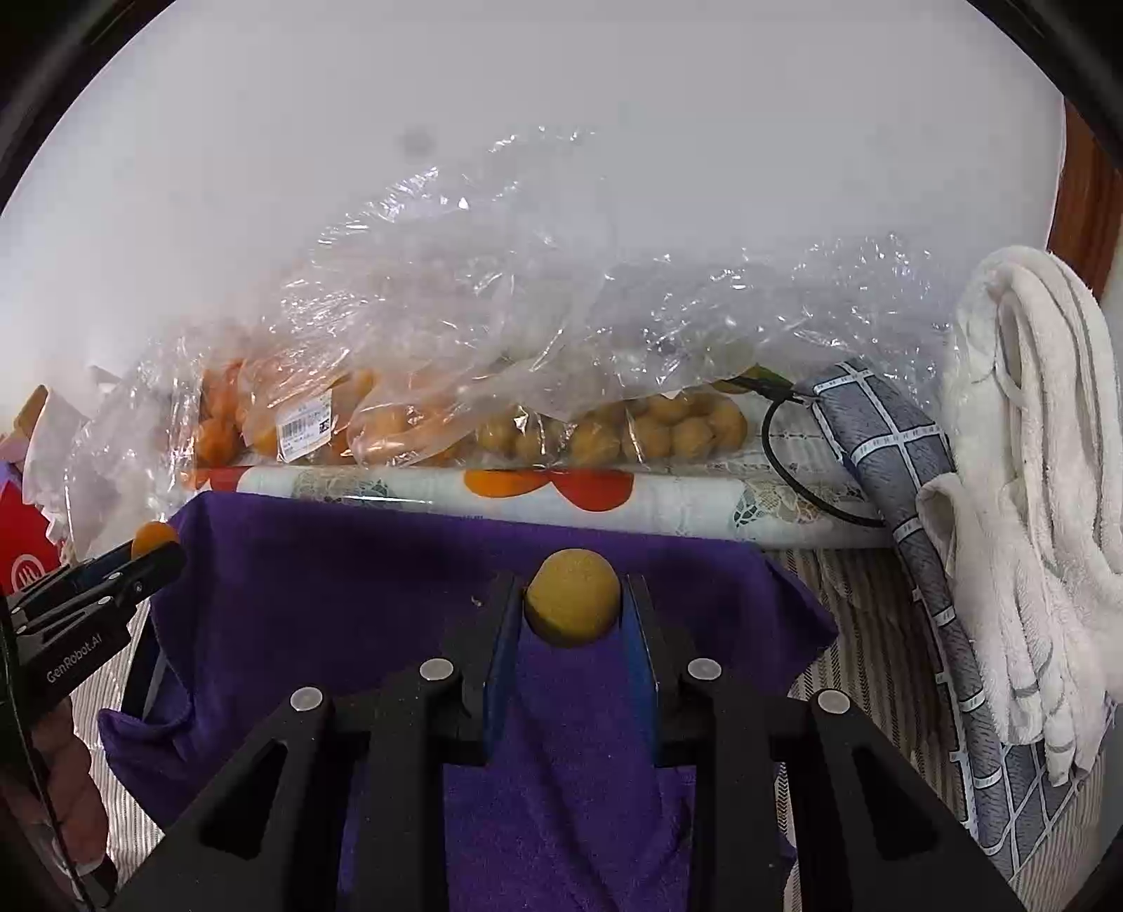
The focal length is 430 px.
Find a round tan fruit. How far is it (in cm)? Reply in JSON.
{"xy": [574, 595], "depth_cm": 10.7}
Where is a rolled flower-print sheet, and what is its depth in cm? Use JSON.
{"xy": [632, 499], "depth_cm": 19.1}
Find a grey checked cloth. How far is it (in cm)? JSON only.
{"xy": [906, 478], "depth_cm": 15.2}
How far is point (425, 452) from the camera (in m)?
0.22
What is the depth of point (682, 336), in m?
0.17
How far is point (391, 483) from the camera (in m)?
0.21
